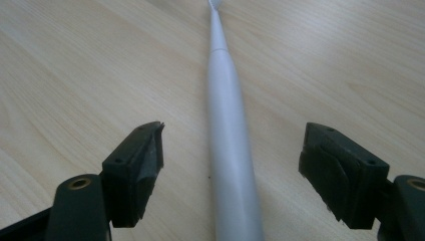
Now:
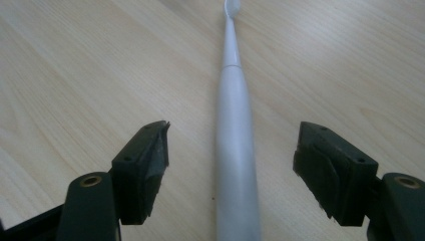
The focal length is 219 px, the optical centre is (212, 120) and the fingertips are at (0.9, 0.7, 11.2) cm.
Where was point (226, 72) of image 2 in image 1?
[213, 57]
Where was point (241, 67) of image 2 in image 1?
[227, 51]
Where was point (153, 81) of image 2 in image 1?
[144, 72]
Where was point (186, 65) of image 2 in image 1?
[175, 55]
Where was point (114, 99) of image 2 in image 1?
[106, 91]
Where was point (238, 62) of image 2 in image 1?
[224, 46]
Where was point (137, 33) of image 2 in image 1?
[126, 30]
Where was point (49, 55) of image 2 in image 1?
[41, 55]
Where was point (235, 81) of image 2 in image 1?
[222, 65]
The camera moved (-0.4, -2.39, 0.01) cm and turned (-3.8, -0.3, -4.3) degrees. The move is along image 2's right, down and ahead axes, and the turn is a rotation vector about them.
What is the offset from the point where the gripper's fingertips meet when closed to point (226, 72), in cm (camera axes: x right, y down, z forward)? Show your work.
Match in image 1: (213, 57)
Lens distortion: small
Without the rotation = (213, 57) rotated by (3.8, 0.3, 4.3) degrees = (220, 41)
Disparity in y = 41 - 72 = -31 px
Pixels from centre = 41 - 120 = -79 px
Depth = (focal length * move down - pixels from centre * move ahead) / disparity = (219 * (-2.39) - (-79) * 0.01) / (-31) = (-523.41 - (-0.79)) / (-31) = -522.62 / (-31) = 16.9 cm
Right of the camera = (x - centre x) * depth / focal length = (226 - 212) * 16.9 / 219 = 1.1 cm
Down from the camera = (y - centre y) * depth / focal length = (72 - 120) * 16.9 / 219 = -3.7 cm
Offset = (right, down, depth) - fingertips = (1.1, -3.7, 16.9) - (0.9, 0.7, 11.2) = (0.2, -4.4, 5.7) cm
Is that point where the fingertips would close? no
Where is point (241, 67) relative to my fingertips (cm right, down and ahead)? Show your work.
Match in image 1: (227, 51)
Lens distortion: small
Without the rotation = (227, 51) rotated by (3.8, 0.3, 4.3) degrees = (234, 36)
Disparity in y = 36 - 67 = -31 px
Pixels from centre = 36 - 120 = -84 px
Depth = (focal length * move down - pixels from centre * move ahead) / disparity = (219 * (-2.39) - (-84) * 0.01) / (-31) = (-523.41 - (-0.84)) / (-31) = -522.57 / (-31) = 16.9 cm
Right of the camera = (x - centre x) * depth / focal length = (241 - 212) * 16.9 / 219 = 2.2 cm
Down from the camera = (y - centre y) * depth / focal length = (67 - 120) * 16.9 / 219 = -4.1 cm
Offset = (right, down, depth) - fingertips = (2.2, -4.1, 16.9) - (0.9, 0.7, 11.2) = (1.3, -4.8, 5.7) cm
Is that point where the fingertips would close? no
